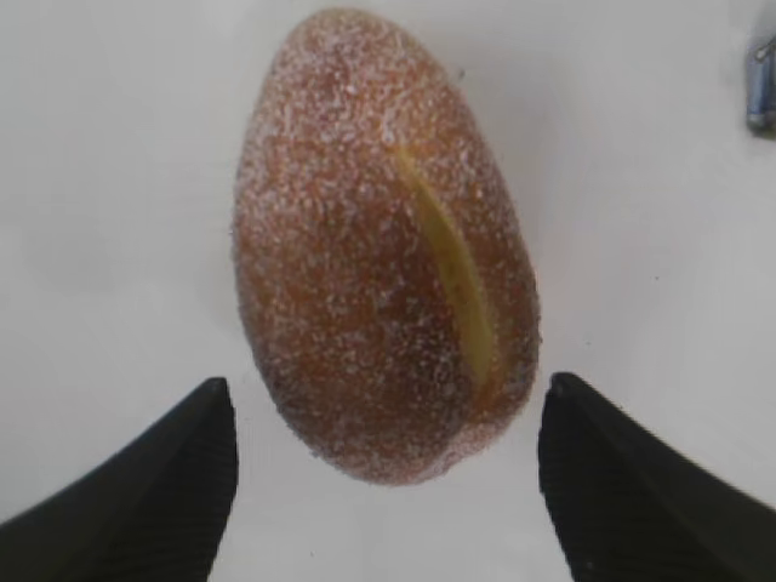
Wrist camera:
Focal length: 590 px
Prompt: what in-plane offset gets the end effector aligned with the bread seen at (386, 284) in the wrist cam view
A) right 0.0 centimetres and down 2.7 centimetres B) right 0.0 centimetres and up 2.7 centimetres
Response: B)

